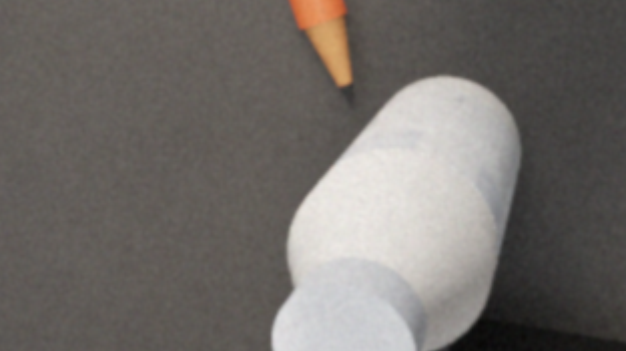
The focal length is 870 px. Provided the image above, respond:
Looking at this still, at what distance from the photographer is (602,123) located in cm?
28.2

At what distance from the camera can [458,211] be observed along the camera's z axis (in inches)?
7.87

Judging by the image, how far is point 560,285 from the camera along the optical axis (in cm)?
30.4

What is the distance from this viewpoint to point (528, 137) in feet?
0.95

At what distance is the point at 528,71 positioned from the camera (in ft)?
0.93

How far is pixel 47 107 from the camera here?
341 millimetres

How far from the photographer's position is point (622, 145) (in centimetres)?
28.2

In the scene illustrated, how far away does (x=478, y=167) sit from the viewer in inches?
8.92
